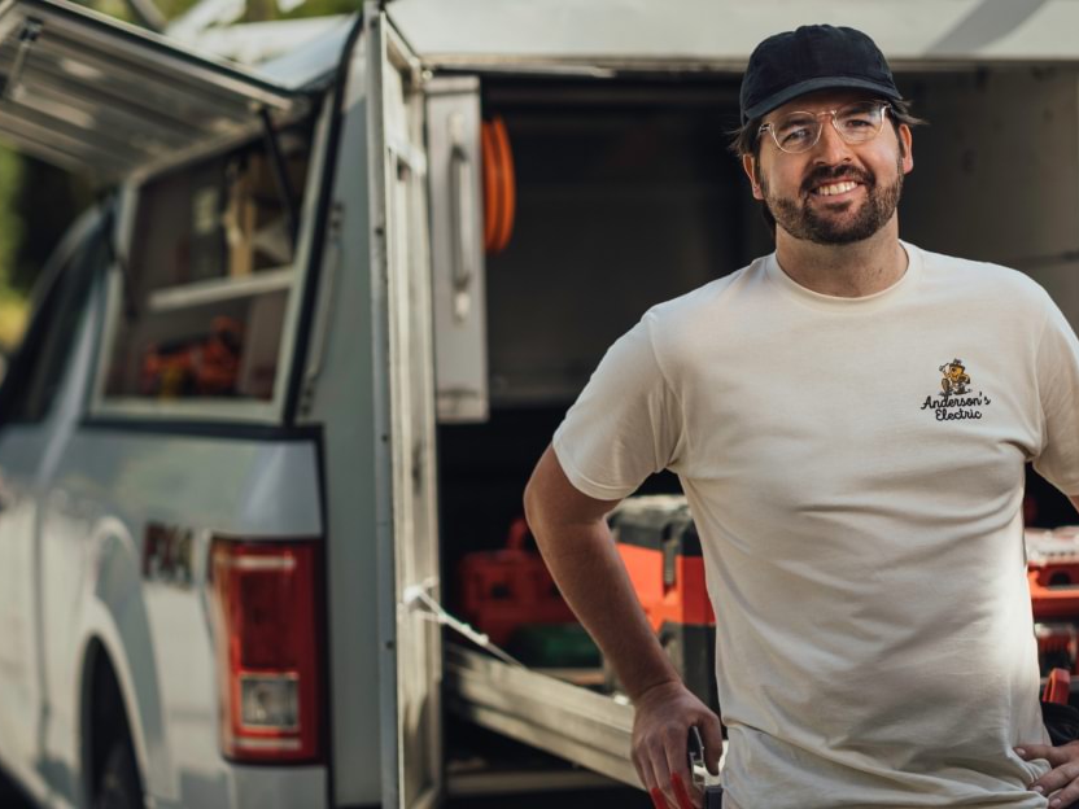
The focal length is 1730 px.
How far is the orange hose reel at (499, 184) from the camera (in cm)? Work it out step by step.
Edge pixels: (497, 116), (501, 251)
Physical size ≈ 32.5 cm
Size in pixels = sqrt((501 - 497)^2 + (251 - 116)^2) = 135 px
Distance from the camera = focal length * physical size / size in pixels = 1730 * 32.5 / 135 = 416.5 cm
